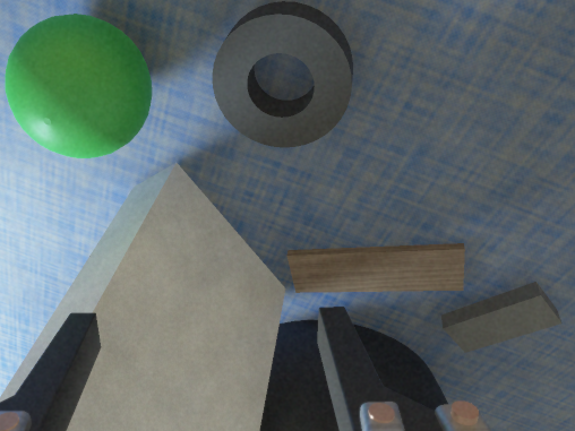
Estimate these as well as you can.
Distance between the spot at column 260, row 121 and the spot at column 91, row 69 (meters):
0.08
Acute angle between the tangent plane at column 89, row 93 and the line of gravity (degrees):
51
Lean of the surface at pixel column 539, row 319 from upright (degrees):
90
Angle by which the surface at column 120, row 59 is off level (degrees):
78
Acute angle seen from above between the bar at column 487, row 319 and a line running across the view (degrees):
40
